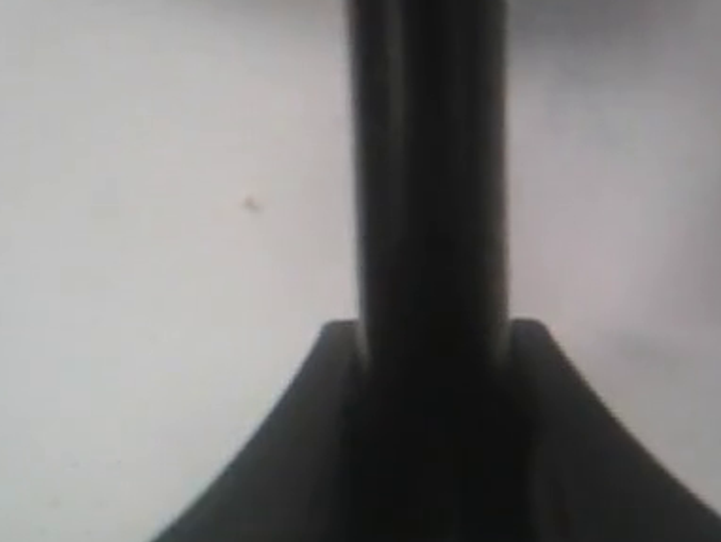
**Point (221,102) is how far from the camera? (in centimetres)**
roughly 11.5 cm

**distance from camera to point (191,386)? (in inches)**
roughly 5.6 in

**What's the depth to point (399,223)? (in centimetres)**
roughly 9.2 cm

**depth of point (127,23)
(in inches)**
roughly 4.3 in

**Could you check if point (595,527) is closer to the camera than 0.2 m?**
yes

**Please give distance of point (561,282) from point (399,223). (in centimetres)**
roughly 4.1 cm

